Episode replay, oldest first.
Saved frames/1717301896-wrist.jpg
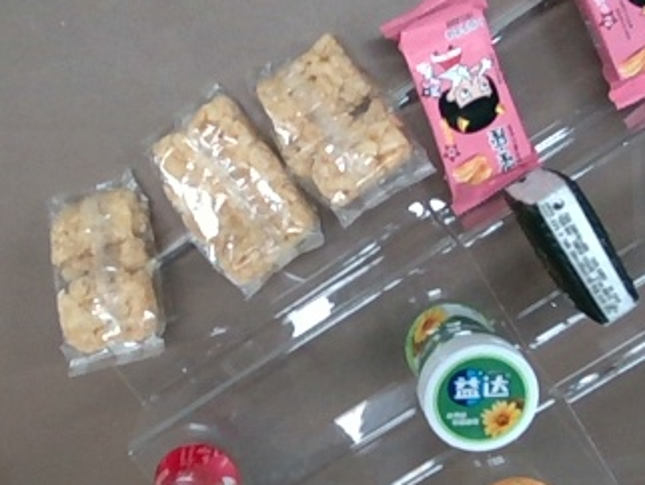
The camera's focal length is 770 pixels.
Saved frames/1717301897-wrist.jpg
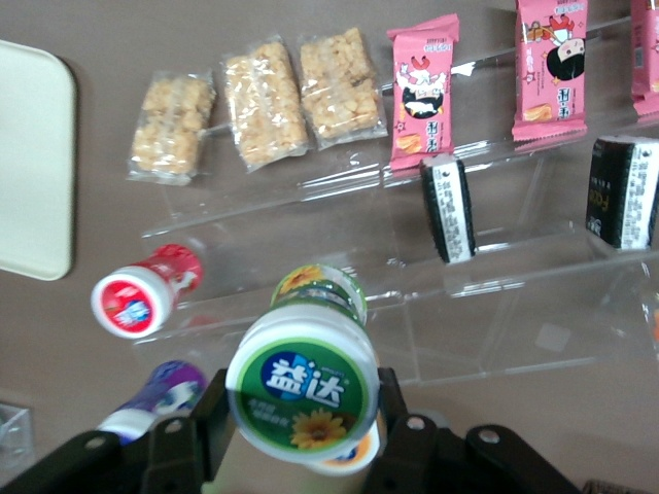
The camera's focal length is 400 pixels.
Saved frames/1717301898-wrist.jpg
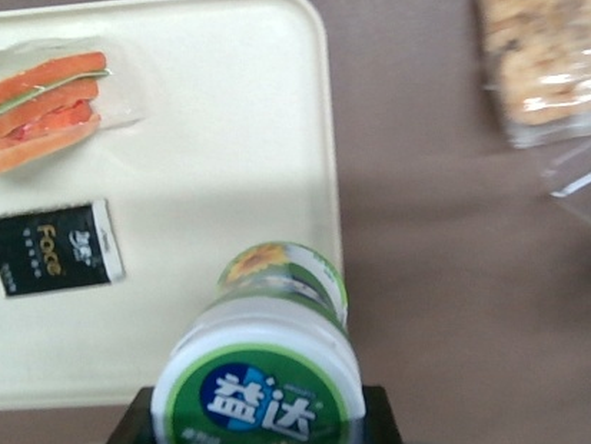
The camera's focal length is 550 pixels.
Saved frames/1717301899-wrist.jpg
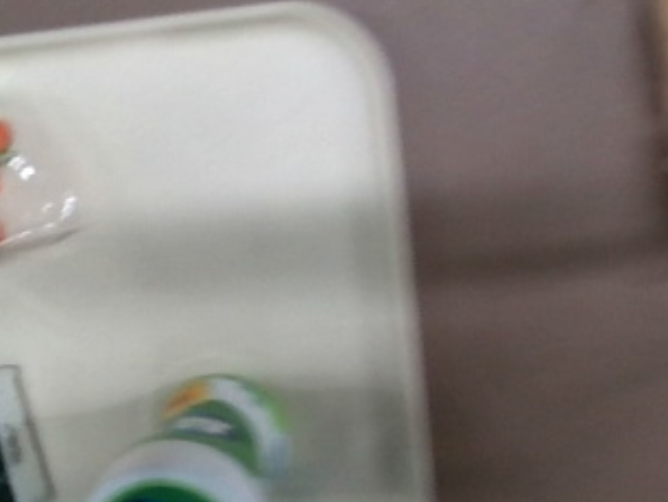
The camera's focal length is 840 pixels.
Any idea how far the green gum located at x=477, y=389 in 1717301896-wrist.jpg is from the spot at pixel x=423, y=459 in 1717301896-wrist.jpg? 6.3cm
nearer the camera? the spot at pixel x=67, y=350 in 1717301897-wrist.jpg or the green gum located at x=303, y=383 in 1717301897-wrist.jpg the green gum located at x=303, y=383 in 1717301897-wrist.jpg
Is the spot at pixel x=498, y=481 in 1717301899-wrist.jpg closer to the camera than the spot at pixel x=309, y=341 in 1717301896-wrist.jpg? yep
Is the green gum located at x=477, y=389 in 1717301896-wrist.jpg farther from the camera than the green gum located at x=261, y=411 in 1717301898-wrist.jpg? yep
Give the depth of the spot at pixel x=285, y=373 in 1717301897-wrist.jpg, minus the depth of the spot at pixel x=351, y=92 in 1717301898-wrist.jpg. -21.1cm
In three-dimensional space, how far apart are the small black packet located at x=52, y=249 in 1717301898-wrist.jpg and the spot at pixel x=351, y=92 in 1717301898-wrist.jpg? 21.1cm
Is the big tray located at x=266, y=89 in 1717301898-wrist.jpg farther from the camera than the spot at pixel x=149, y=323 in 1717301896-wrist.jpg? nope
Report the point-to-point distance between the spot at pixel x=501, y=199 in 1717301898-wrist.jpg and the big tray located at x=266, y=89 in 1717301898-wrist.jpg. 16.6cm
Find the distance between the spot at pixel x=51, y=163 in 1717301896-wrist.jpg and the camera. 51.0cm
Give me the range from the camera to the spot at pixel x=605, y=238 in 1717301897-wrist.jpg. 29.0cm
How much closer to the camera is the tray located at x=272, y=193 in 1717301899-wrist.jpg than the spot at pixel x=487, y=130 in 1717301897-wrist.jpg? 8.8cm
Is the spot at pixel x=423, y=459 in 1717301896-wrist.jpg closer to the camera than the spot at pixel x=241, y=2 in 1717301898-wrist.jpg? nope
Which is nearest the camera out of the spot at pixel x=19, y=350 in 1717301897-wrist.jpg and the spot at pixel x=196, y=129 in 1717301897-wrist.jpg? the spot at pixel x=196, y=129 in 1717301897-wrist.jpg
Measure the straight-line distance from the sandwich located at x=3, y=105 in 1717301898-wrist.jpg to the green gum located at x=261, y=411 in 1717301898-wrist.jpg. 22.4cm
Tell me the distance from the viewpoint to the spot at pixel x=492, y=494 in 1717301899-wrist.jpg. 32.5cm
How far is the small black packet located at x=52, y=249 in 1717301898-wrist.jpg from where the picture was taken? 34.4cm
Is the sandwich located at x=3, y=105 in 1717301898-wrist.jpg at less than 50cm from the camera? yep
